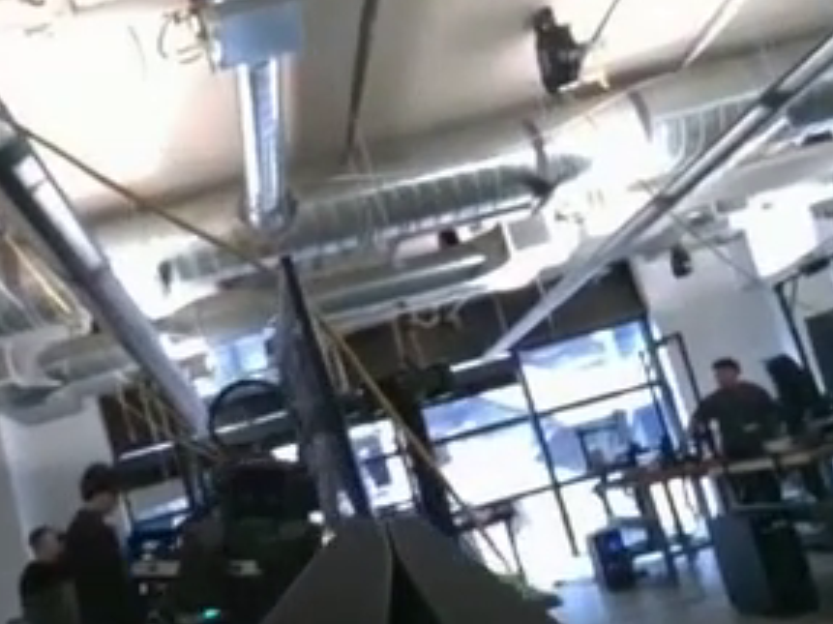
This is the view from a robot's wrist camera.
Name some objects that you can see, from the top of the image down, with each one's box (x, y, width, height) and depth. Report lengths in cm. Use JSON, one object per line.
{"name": "black ceiling spotlight", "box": [531, 9, 55, 87], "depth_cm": 425.6}
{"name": "silver air duct", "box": [160, 157, 429, 130], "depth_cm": 508.6}
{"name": "silver air duct", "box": [41, 232, 470, 151], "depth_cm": 566.6}
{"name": "black computer monitor", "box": [763, 354, 61, 76], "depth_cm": 497.5}

